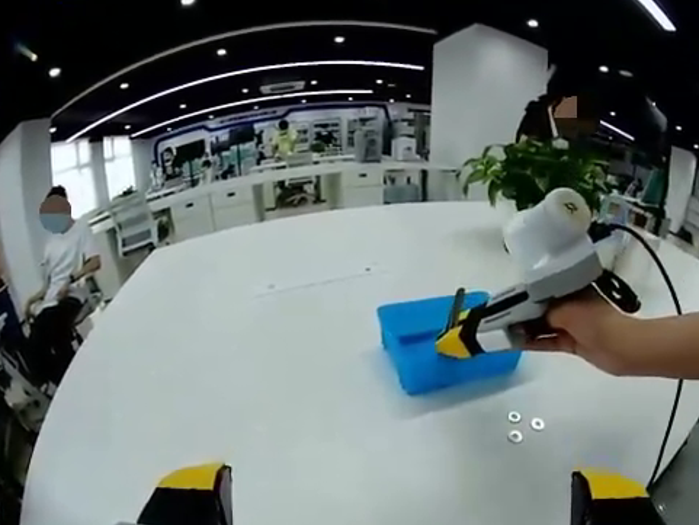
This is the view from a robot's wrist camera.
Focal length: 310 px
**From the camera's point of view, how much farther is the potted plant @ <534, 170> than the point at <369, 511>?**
~390 mm

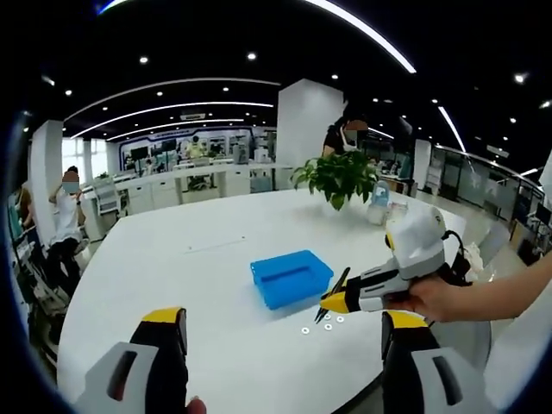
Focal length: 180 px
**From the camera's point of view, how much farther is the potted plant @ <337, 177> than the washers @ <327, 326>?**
~382 mm

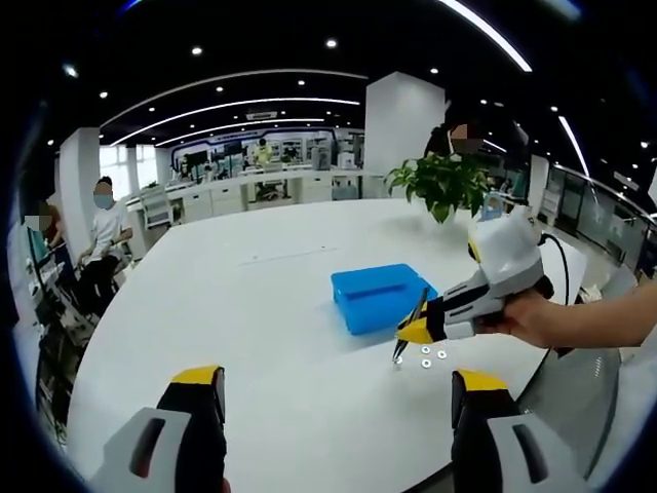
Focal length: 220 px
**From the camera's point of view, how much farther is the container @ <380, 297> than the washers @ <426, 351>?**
~119 mm

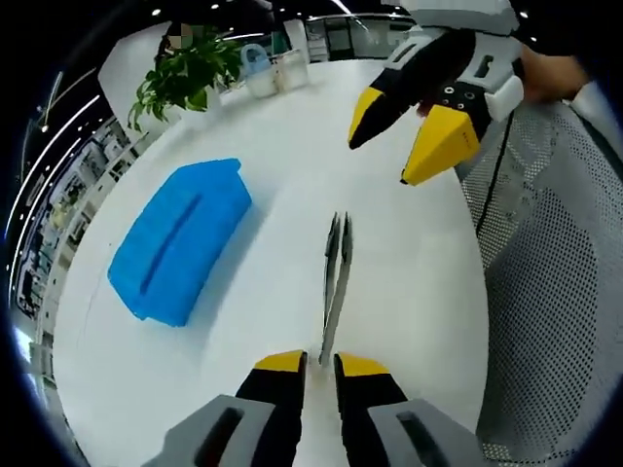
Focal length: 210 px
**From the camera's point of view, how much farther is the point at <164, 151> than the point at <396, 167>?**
~252 mm

